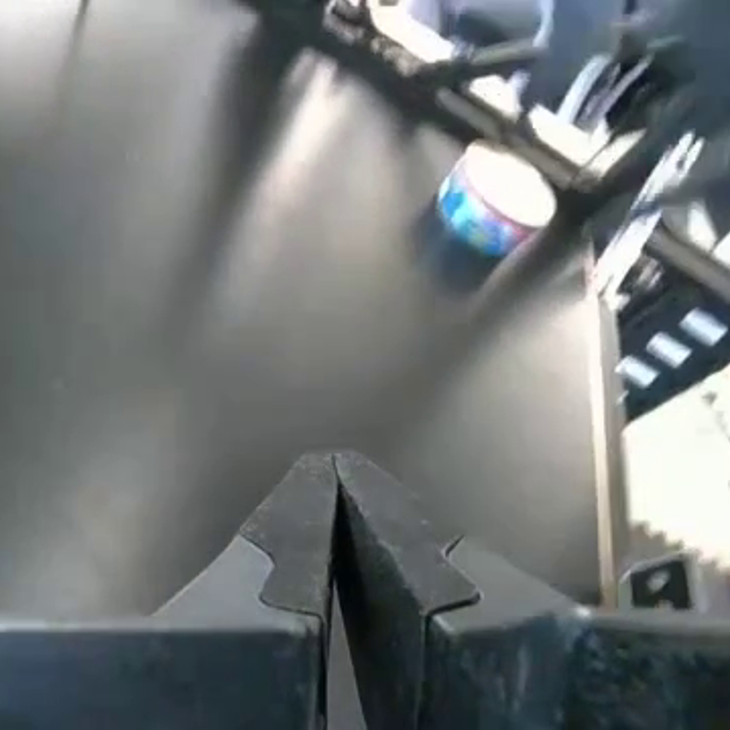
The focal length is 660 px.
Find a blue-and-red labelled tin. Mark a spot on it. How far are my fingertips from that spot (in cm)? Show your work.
Where the fingertips would meet: at (337, 485), depth: about 11.0 cm
Blue-and-red labelled tin: at (497, 200), depth: about 49.7 cm
Forward = object depth - fingertip depth = 49.7 - 11.0 = 38.7 cm
Right of the fingertips: about 15.7 cm
Down from the fingertips: about -14.8 cm
Distance = sqrt(forward^2 + right^2 + down^2) = sqrt(38.7^2 + 15.7^2 + (-14.8)^2) = 44.3 cm
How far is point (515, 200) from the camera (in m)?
0.509
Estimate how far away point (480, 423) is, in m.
0.410
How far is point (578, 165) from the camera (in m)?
0.672
